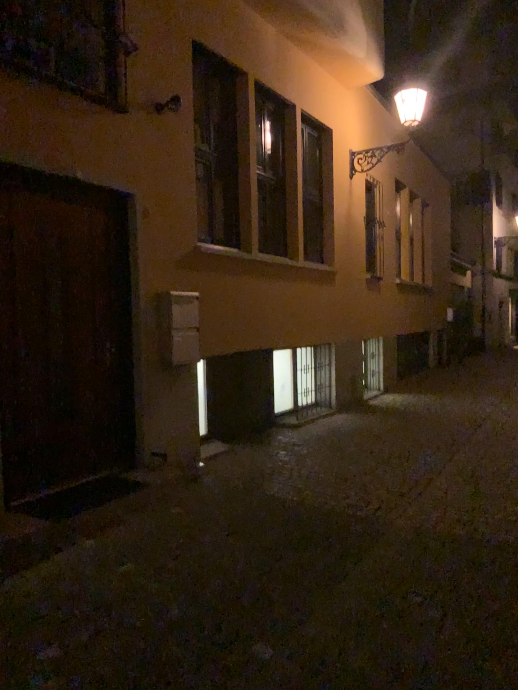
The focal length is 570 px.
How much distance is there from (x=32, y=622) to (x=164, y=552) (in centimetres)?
94

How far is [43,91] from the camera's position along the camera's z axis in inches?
159

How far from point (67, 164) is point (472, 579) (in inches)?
152

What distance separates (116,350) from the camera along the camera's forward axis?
487 centimetres

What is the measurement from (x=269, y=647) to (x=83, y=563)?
4.13 feet

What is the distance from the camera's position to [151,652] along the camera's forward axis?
2529 millimetres

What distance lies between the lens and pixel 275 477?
4957 mm

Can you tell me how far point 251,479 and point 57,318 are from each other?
6.77 feet

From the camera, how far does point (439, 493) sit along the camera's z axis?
15.2 ft

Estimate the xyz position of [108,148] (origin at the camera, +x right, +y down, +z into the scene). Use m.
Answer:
(-1.21, -1.52, 4.62)

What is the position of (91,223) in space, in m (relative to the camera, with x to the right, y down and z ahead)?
(-1.34, -0.92, 4.62)

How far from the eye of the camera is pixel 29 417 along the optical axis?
4.18 meters

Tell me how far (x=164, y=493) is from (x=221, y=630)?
1858mm

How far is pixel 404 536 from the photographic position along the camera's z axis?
12.5 feet

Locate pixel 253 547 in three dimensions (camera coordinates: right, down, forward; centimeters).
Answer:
(-3, 133, 363)

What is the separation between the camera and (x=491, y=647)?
8.31 ft

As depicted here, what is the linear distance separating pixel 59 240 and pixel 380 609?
334cm

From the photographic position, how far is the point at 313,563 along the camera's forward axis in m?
3.44
